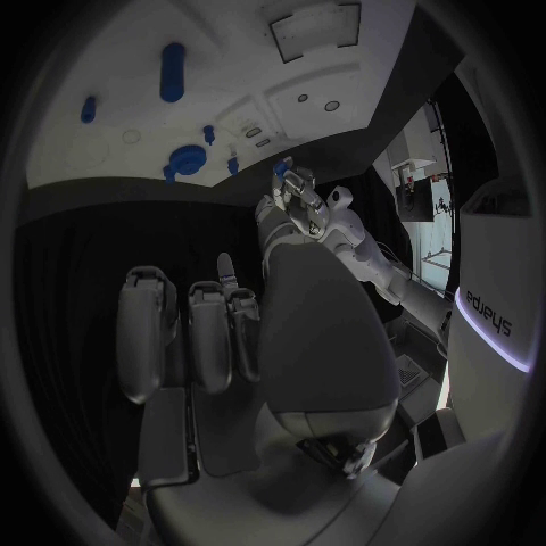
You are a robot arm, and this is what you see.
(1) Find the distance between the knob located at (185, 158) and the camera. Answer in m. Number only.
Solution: 0.190
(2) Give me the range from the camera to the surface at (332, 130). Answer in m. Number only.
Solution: 0.225
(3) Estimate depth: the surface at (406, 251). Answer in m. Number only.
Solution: 1.172
